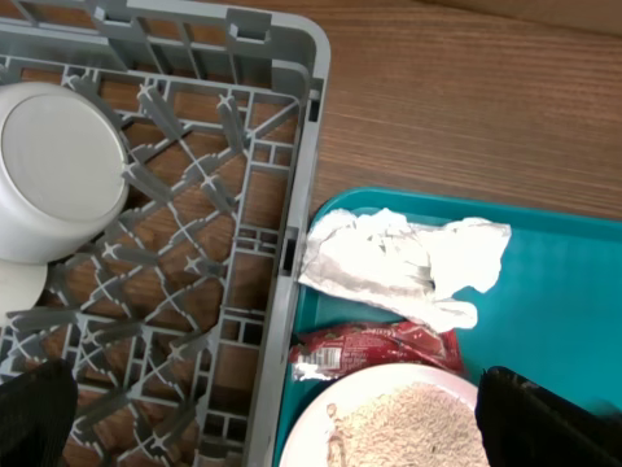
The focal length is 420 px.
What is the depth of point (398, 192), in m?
0.340
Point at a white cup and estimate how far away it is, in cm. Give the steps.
Position in the image: (22, 144)
Opposite edges: (18, 83), (30, 262)
Size in pixels = √((30 - 18)² + (262 - 83)²) = 179 px
Physical size ≈ 10.8 cm
Distance = focal length × physical size / size in pixels = 420 × 10.8 / 179 = 25.3 cm
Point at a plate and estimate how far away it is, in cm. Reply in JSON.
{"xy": [371, 383], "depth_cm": 31.4}
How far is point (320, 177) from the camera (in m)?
0.359
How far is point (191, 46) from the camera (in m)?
0.308
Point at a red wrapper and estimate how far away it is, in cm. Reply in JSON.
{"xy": [336, 350], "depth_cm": 31.8}
